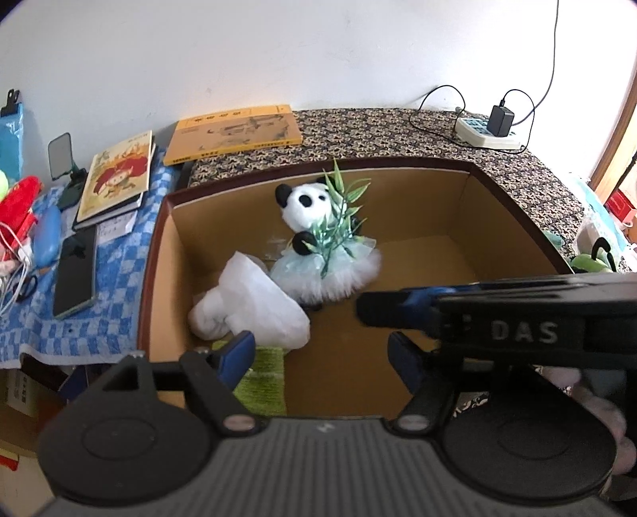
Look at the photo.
The range from the camera to the blue checked cloth @ (120, 286) is 303 millimetres.
The yellow book @ (235, 133) has a depth from the camera of 501 millimetres.
Checking the open cardboard box @ (159, 255) against pixel (572, 173), the farther from the camera turns out to be pixel (572, 173).
distance from the yellow book @ (235, 133) to the phone @ (76, 275) is roughly 373 millimetres
The distance between the lens and the power strip @ (488, 137) is 531 millimetres.
From the lens, the panda plush @ (319, 243) is about 240 millimetres away.
Pixel (429, 70) sits 591 millimetres from the camera.
Measured in 3D, the distance from the power strip @ (488, 137) to the blue checked cloth @ (120, 286) is 714 millimetres.
